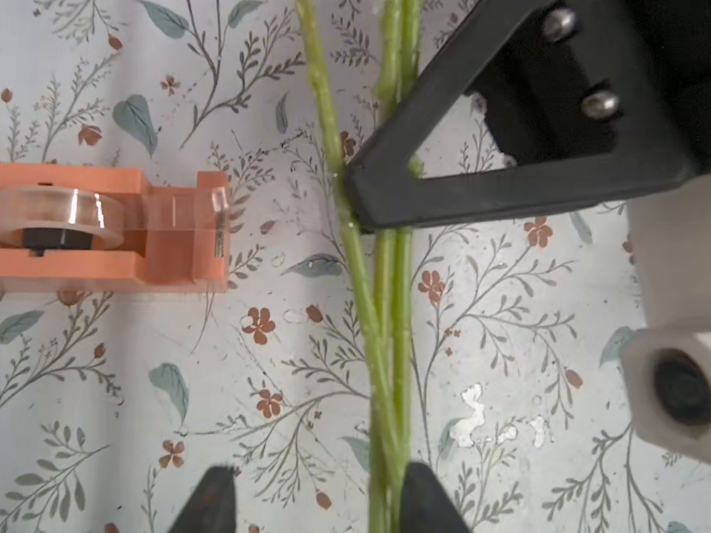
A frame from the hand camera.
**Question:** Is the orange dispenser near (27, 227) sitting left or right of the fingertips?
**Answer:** Left

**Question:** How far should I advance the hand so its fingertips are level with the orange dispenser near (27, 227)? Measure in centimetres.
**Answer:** 9.5 cm

